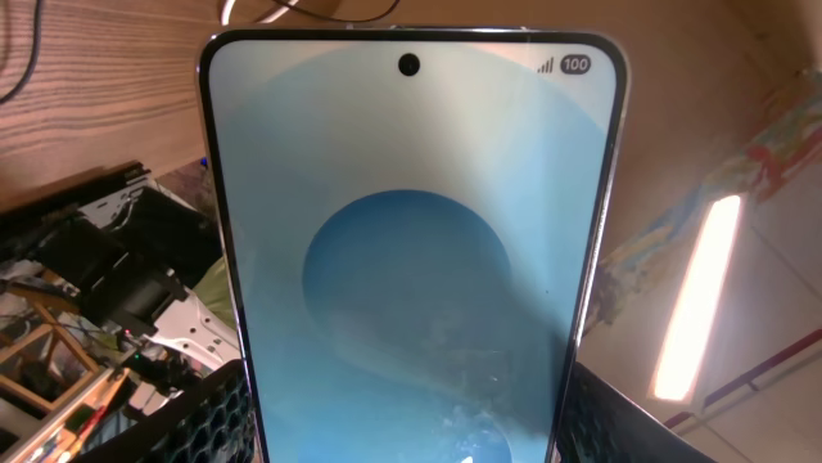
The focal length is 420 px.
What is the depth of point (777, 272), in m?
1.758
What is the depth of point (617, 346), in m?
2.087
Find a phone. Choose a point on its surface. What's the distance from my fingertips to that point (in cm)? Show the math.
Where the fingertips would meet: pixel (407, 380), depth ≈ 9.5 cm
Phone: pixel (412, 143), depth ≈ 7.6 cm
Forward = object depth - fingertip depth = 7.6 - 9.5 = -1.9 cm
Right of the fingertips ≈ 0.1 cm
Down from the fingertips ≈ -5.0 cm
Distance = √(forward² + right² + down²) = √((-1.9)² + 0.1² + (-5.0)²) = 5.3 cm
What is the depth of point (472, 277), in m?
0.085
